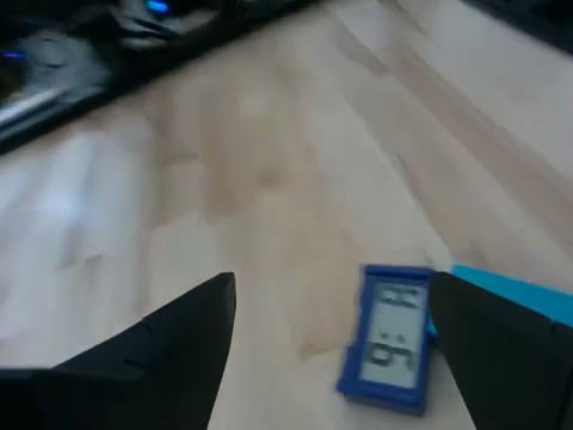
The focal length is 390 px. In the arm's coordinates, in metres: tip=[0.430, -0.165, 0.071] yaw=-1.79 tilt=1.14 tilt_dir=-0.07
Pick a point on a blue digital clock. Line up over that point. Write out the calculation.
Blue digital clock: at (382, 381)
Where the gripper would land: (379, 380)
Offset right in the picture ~ 0.001 m
Offset up in the picture ~ -0.001 m
Picture right, in the arm's axes = (cos(yaw), sin(yaw)) = (cos(-1.79), sin(-1.79)) = (-0.217, -0.976)
Picture up, in the arm's axes = (-sin(yaw), cos(yaw)) = (0.976, -0.217)
Move = offset right * picture right + offset up * picture up = 0.001 * (-0.217, -0.976) + (-0.001) * (0.976, -0.217) = (-0.001, -0.001) m
Target = tip + move = (0.430, -0.165) + (-0.001, -0.001) = (0.429, -0.166) m
Length of the move = sqrt((-0.001)**2 + (-0.001)**2) = 0.001 m
Lined up before the move (within 0.02 m)? 0.001 < 0.02, so yes
